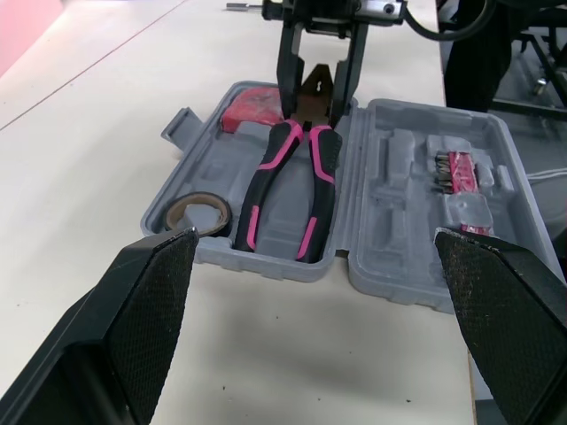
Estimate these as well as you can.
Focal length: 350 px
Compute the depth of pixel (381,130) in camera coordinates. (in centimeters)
30.1

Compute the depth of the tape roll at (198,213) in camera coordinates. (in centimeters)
23.1

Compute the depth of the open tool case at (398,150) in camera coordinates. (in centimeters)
27.6

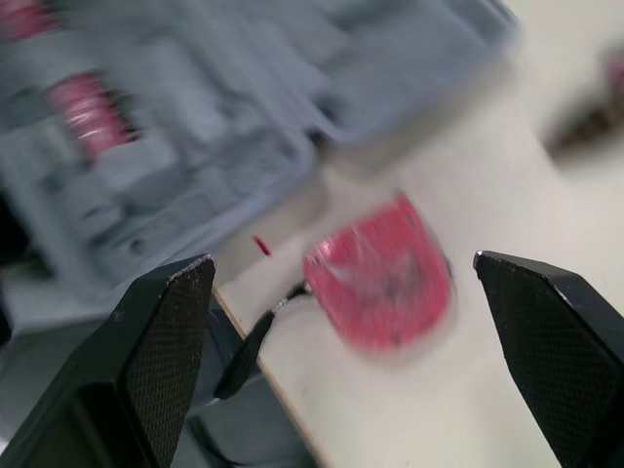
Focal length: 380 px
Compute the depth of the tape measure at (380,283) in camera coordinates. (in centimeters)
16.3

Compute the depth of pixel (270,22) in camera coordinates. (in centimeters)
20.3

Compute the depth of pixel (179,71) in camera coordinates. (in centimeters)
19.3

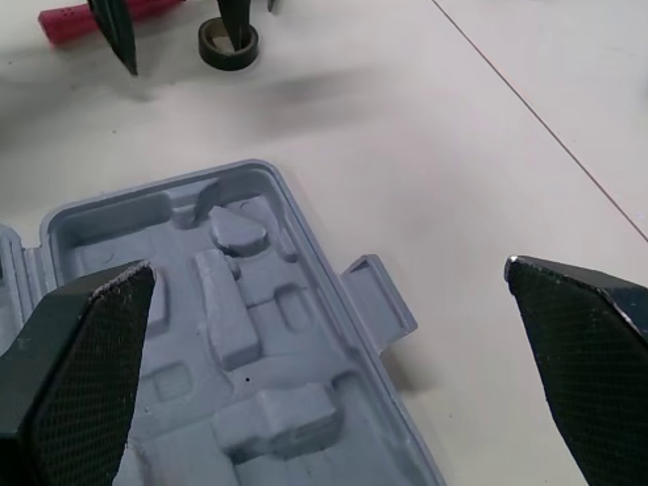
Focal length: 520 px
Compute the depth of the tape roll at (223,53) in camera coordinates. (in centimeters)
33.3

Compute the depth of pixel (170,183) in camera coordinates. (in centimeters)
25.5

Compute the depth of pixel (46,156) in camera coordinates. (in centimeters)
28.0

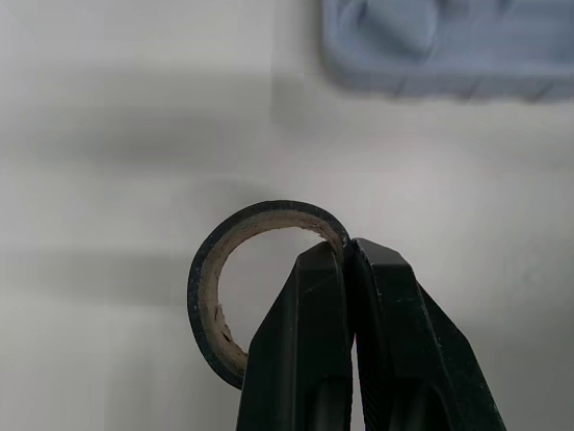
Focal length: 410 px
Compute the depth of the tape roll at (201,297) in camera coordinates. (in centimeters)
8.8

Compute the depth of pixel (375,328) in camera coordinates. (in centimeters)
6.5

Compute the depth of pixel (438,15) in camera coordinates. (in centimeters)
14.5

